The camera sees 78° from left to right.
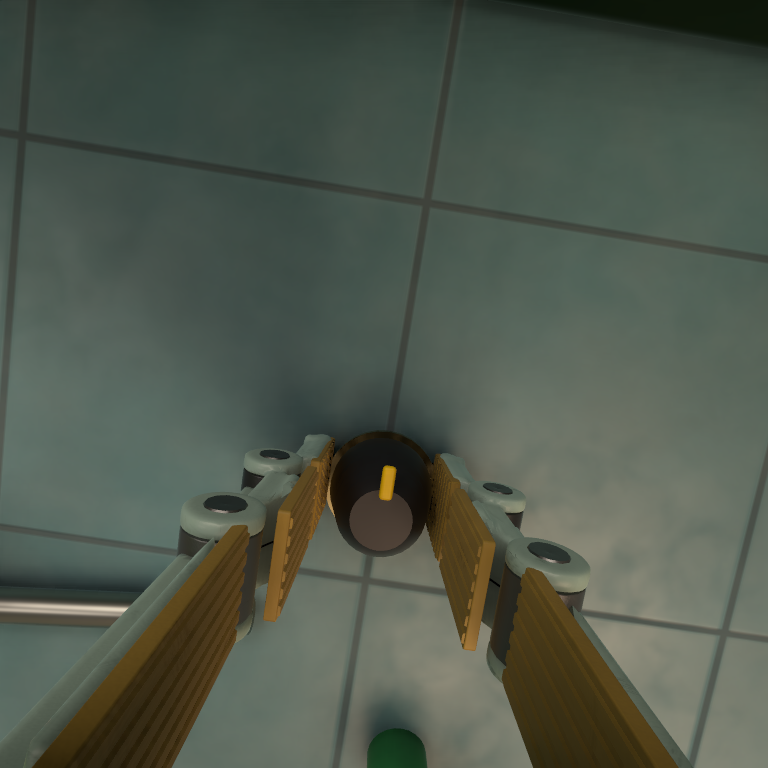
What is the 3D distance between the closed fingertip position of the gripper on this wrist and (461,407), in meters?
0.058

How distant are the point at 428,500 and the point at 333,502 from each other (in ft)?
0.129

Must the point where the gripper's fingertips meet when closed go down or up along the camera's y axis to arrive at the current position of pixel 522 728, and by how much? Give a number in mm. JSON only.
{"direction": "down", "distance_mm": 28}

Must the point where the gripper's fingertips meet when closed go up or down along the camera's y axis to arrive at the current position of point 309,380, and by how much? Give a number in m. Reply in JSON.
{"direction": "up", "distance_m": 0.048}

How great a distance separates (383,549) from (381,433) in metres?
0.054

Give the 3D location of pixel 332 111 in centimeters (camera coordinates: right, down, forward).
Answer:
(-2.3, -11.9, 20.6)

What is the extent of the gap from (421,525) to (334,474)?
46mm

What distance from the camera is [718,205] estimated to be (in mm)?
212

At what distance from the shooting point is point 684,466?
22.5 centimetres

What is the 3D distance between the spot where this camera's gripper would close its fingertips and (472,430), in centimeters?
5.7

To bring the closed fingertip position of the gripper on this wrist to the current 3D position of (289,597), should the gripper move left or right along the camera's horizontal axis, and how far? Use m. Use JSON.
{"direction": "left", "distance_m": 0.045}

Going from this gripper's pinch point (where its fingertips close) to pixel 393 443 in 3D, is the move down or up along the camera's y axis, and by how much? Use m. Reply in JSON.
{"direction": "up", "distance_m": 0.020}

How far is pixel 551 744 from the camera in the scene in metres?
0.090

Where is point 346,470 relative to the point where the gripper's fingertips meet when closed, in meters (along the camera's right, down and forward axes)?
(-0.014, -0.011, 0.001)

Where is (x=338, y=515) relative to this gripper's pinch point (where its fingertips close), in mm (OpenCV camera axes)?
(-16, 5, -10)

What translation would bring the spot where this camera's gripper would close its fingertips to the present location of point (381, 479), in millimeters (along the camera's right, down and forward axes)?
(1, -11, -21)

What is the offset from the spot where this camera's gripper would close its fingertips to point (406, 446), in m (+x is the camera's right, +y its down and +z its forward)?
(0.012, -0.018, 0.018)

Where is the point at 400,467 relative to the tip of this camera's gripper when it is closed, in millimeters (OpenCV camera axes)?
(8, -13, -6)

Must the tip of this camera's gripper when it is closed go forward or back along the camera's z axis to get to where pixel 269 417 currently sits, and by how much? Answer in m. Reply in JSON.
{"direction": "forward", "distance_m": 0.026}

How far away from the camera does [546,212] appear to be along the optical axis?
21.2 centimetres
